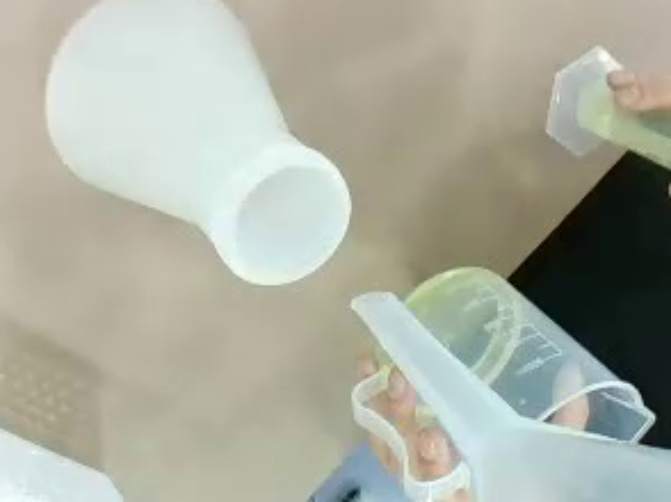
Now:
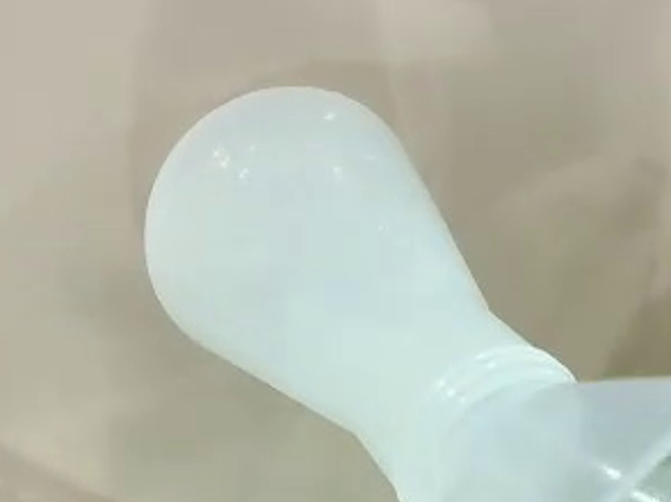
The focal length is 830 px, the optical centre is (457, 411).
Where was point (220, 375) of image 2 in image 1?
[98, 212]
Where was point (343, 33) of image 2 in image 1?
out of view
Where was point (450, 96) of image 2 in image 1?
out of view
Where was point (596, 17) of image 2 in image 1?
out of view
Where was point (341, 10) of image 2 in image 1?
out of view
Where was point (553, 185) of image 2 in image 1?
[369, 68]
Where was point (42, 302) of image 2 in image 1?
out of view
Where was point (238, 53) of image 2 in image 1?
out of view
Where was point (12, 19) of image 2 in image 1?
out of view
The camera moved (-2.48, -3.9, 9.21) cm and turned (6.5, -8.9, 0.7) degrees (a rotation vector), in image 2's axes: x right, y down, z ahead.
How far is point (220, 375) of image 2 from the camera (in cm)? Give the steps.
Same point in image 1: (98, 212)
Lens distortion: too large to triangulate
Depth by eye: about 32.6 cm
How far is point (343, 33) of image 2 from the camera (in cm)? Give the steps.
Same point in image 1: out of view, so can't triangulate
Depth by eye: about 27.8 cm
